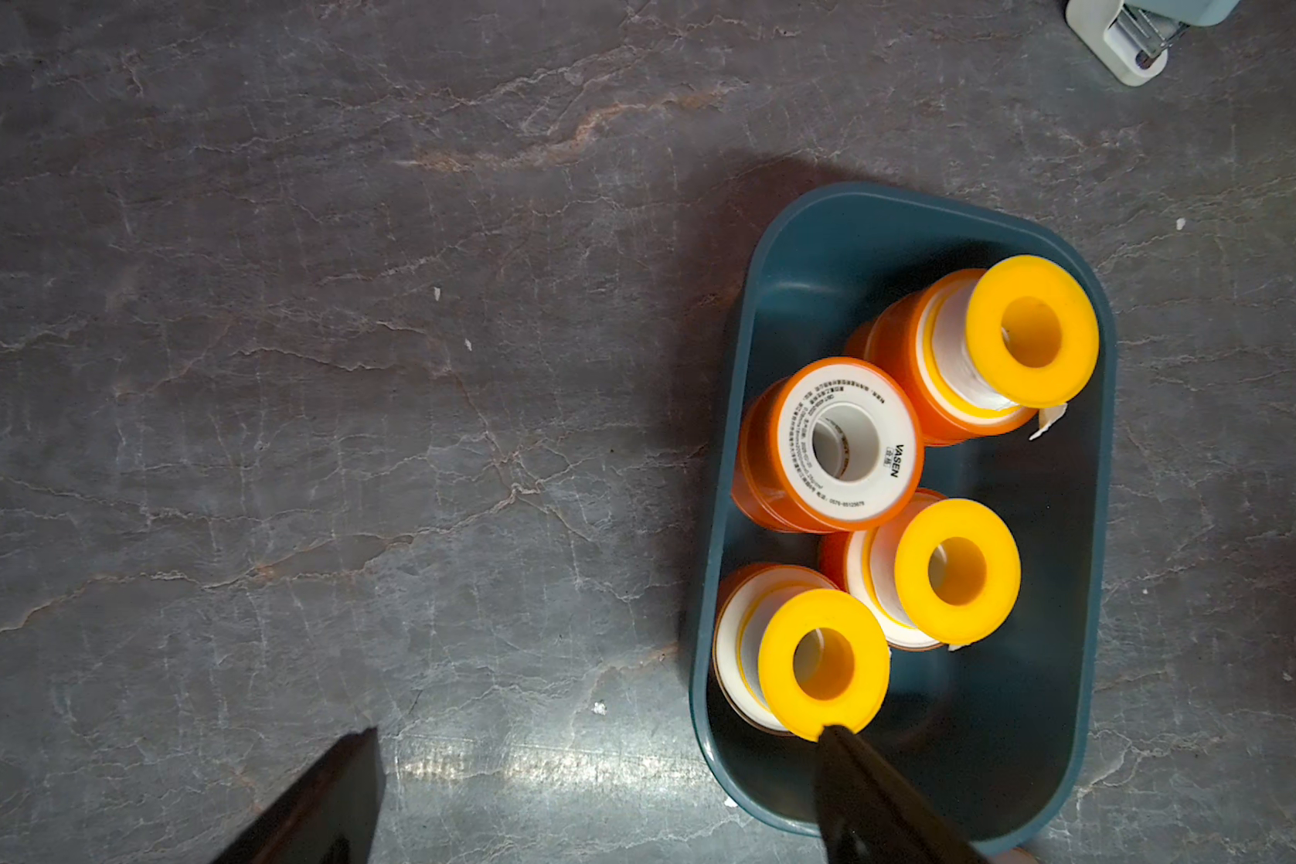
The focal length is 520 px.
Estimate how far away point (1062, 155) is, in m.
0.301
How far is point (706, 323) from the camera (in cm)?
27.6
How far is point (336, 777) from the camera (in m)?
0.081
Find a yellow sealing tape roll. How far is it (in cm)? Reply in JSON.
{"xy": [957, 565], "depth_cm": 23.4}
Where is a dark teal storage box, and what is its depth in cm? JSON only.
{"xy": [978, 726], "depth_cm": 24.6}
